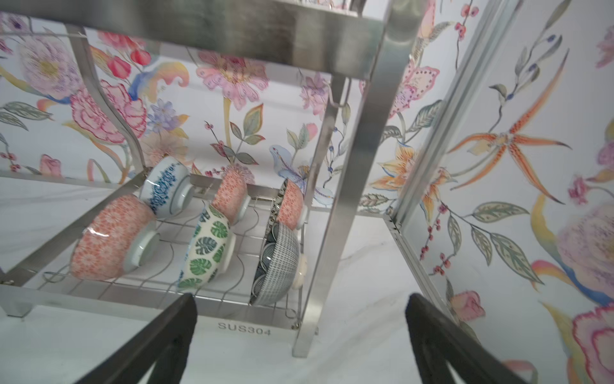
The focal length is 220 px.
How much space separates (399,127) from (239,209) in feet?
1.35

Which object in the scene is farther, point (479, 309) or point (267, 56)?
point (479, 309)

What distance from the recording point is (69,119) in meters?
0.49

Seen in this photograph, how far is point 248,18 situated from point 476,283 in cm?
52.1

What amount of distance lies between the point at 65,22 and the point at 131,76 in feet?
1.40

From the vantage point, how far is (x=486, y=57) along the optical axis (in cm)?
41.4

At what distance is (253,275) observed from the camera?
1.256 feet

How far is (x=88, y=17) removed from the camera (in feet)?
0.38

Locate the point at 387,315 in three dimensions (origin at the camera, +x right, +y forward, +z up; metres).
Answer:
(0.151, 0.366, -0.214)

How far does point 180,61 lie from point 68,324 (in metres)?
0.45

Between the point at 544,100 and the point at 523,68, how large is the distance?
0.228 ft

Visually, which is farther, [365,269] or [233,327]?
[365,269]

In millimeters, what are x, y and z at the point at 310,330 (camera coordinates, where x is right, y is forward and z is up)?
(14, 264, -171)

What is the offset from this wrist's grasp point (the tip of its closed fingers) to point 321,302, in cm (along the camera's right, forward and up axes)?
(2.6, 14.4, -7.6)

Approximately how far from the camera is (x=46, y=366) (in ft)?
0.82

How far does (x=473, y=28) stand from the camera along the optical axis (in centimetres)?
41.8

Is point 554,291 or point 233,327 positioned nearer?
point 233,327

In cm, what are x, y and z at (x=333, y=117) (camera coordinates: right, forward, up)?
(5.4, 33.7, 9.5)

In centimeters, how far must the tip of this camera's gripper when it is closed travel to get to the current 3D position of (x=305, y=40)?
12.8

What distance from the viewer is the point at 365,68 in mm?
129

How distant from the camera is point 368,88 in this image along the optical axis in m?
0.14

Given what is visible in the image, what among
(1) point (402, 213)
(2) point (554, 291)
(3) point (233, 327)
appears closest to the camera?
(3) point (233, 327)

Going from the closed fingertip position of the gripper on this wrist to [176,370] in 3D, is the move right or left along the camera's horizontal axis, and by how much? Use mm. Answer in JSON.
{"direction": "left", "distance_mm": 45}

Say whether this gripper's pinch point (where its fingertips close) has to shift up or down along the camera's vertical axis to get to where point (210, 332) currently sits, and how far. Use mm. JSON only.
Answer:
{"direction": "down", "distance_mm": 150}

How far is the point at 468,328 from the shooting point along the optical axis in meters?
0.40

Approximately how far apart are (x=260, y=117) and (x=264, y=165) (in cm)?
11.9

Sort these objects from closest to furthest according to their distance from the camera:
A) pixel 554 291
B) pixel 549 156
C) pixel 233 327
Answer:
pixel 233 327
pixel 554 291
pixel 549 156
